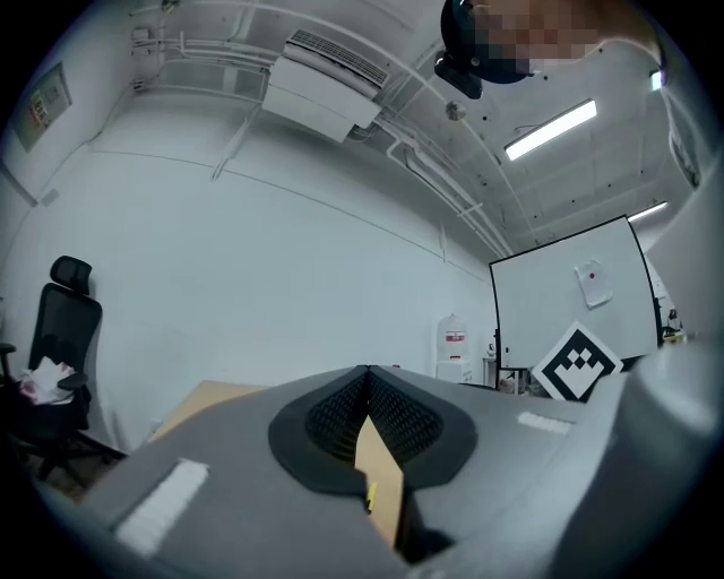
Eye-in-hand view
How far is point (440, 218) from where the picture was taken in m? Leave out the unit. 2.33
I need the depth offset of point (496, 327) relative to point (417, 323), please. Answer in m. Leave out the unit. 1.29
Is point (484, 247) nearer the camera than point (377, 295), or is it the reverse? point (377, 295)
